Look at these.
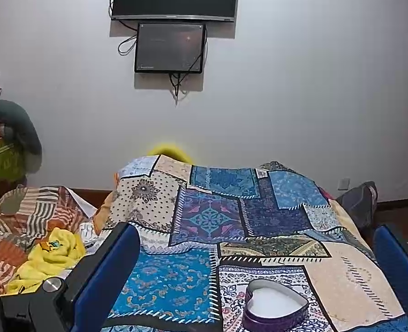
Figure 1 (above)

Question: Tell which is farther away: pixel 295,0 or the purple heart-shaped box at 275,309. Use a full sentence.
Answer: Between pixel 295,0 and the purple heart-shaped box at 275,309, the more distant from the lens is pixel 295,0.

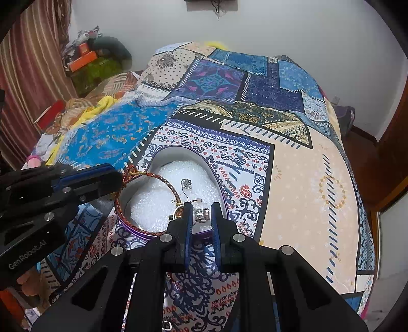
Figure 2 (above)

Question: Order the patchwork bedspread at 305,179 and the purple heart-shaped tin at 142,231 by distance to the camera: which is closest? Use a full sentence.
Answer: Looking at the patchwork bedspread at 305,179 and the purple heart-shaped tin at 142,231, the camera sits closer to the purple heart-shaped tin.

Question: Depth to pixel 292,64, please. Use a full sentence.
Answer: Relative to the camera, pixel 292,64 sits at a depth of 1.6 feet.

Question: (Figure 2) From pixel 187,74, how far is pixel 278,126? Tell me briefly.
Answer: Straight-line distance, pixel 187,74 to pixel 278,126: 1.3 feet.

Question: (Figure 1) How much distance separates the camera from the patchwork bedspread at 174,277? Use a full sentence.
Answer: Relative to the camera, the patchwork bedspread at 174,277 sits at a depth of 1.6 feet.

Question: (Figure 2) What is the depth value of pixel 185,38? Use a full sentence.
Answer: Looking through the camera, pixel 185,38 is about 3.4 feet away.

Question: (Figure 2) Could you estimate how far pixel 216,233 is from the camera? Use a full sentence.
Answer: Looking through the camera, pixel 216,233 is about 0.3 feet away.

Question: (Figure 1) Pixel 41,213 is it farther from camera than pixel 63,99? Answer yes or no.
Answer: No.

